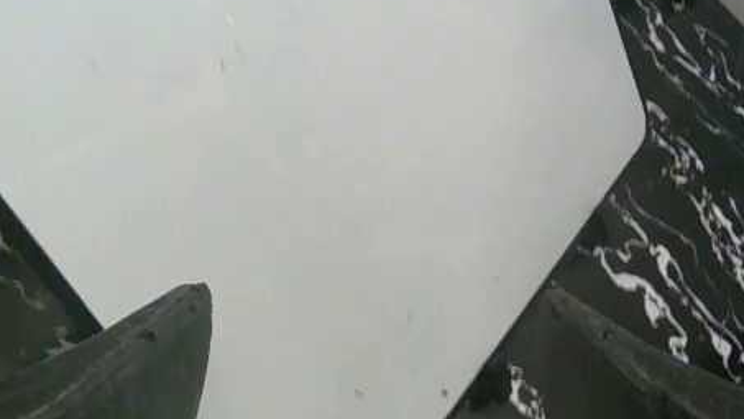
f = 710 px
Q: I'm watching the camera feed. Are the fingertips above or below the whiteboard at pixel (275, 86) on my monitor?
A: below
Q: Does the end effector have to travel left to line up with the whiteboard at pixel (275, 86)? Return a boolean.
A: true
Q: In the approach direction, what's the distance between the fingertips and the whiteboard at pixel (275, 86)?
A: about 15.8 centimeters
